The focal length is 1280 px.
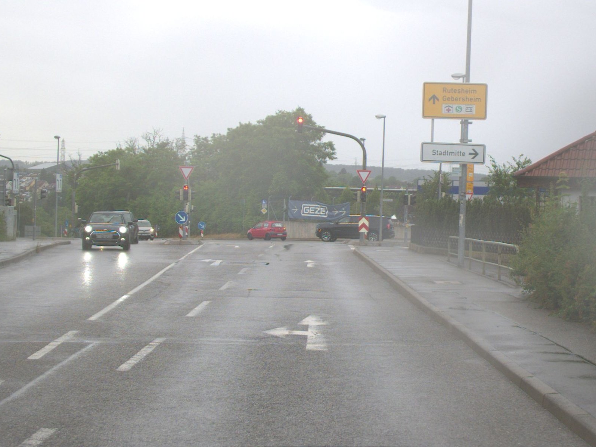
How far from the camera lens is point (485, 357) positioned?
42.1ft

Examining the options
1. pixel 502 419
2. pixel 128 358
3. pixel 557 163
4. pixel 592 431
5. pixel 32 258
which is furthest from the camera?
pixel 557 163

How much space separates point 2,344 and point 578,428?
23.2 ft

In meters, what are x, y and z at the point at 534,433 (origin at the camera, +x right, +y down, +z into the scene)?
(1.57, 1.39, 8.49)

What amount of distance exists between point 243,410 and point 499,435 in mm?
1926

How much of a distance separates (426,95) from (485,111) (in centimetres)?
150

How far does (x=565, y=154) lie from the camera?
3826cm

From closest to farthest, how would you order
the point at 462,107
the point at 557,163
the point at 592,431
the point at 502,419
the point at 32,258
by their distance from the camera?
the point at 592,431, the point at 502,419, the point at 462,107, the point at 32,258, the point at 557,163

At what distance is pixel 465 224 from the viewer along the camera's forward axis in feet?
134

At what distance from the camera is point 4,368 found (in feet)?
38.4

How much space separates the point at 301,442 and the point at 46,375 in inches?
149

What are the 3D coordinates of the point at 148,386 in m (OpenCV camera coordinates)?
(-1.22, 1.32, 10.39)

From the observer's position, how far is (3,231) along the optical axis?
54252 millimetres

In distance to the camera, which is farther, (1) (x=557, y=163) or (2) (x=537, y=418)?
(1) (x=557, y=163)

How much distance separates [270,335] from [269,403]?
5207 mm

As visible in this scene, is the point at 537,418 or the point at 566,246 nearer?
the point at 537,418

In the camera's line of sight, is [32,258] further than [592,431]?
Yes

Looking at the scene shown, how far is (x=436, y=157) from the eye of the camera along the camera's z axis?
31.6m

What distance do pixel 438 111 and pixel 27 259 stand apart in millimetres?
11203

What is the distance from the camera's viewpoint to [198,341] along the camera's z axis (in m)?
14.1

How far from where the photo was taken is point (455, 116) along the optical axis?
31.6 m

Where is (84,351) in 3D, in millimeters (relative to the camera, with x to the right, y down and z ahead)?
(-2180, 1296, 13061)

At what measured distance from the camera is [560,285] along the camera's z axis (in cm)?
1771
